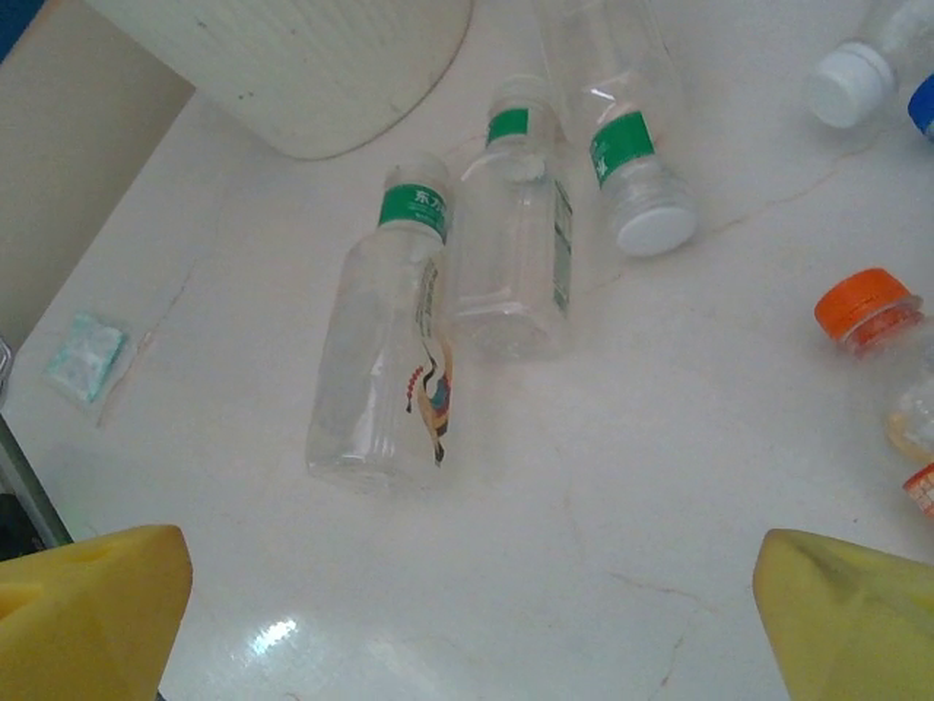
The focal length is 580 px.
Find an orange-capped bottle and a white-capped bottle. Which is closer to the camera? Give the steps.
Orange-capped bottle: at (870, 313), depth ≈ 20.8 cm
White-capped bottle: at (511, 232), depth ≈ 28.3 cm
Depths: 20.8 < 28.3
Answer: orange-capped bottle
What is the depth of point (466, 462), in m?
0.31
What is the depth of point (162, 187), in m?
0.58
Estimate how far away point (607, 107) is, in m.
0.28
